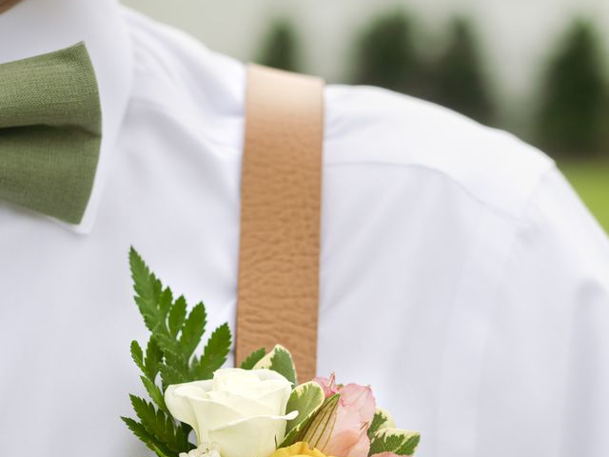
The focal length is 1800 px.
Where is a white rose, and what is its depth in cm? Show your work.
Position in the image: (235, 413)
Edges: (165, 398), (290, 420)
Size in pixels = √((290 − 165)² + (420 − 398)²) = 127 px
Physical size ≈ 3.9 cm
Depth = focal length × physical size ÷ size in pixels = 1800 × 3.9 ÷ 127 = 55.3 cm
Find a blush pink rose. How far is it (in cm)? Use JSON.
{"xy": [359, 441], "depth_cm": 55.4}
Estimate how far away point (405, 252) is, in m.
0.615
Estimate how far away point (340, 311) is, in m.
0.612
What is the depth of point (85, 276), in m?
0.599
